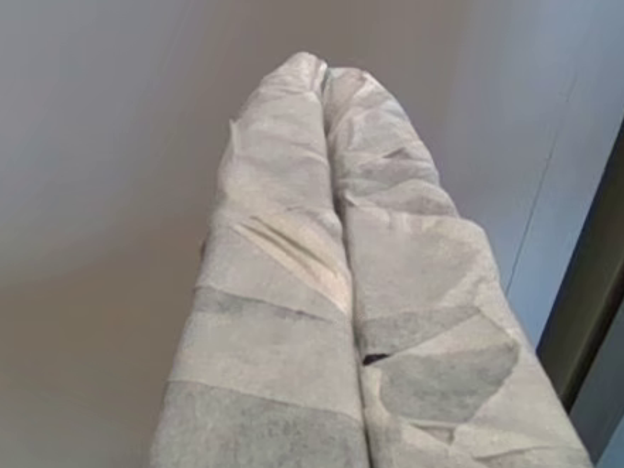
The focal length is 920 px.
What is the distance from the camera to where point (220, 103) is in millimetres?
461

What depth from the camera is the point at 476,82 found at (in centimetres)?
56.1

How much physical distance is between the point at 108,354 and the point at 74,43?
235 mm

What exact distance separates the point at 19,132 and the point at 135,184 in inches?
3.07

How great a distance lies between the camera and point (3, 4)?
1.173 feet

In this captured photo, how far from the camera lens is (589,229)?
829 mm

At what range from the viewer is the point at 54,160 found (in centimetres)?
42.9

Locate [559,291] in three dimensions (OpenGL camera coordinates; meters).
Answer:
(0.229, -0.052, -0.898)

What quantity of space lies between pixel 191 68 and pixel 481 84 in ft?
0.683

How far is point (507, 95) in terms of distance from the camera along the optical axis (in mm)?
589

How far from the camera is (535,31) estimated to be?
0.559 m

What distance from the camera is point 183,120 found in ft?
1.493

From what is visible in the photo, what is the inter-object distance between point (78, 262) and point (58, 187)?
60mm

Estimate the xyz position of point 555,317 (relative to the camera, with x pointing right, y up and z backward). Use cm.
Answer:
(23.0, -7.7, -91.8)

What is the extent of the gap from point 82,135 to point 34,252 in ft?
0.249

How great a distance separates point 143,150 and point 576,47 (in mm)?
297

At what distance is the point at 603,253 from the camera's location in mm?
829

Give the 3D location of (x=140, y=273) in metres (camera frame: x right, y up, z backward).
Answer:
(-0.098, -0.021, -0.524)
